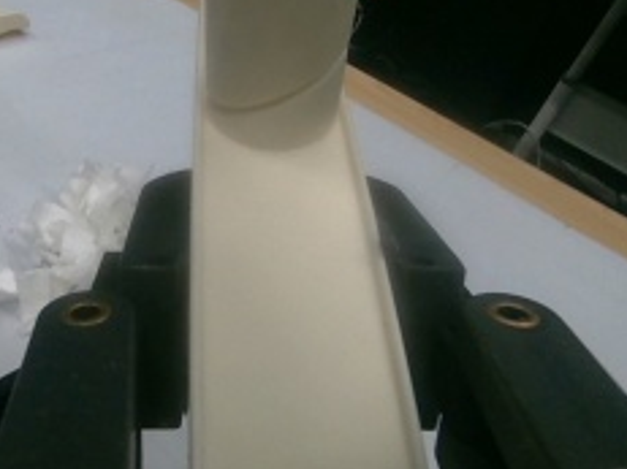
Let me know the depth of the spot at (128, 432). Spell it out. five centimetres
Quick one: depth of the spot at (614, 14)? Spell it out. one hundred forty-five centimetres
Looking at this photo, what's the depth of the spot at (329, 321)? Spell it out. eight centimetres
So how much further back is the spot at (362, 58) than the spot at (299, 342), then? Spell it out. one hundred ninety-six centimetres
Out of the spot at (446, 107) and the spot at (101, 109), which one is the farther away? the spot at (446, 107)
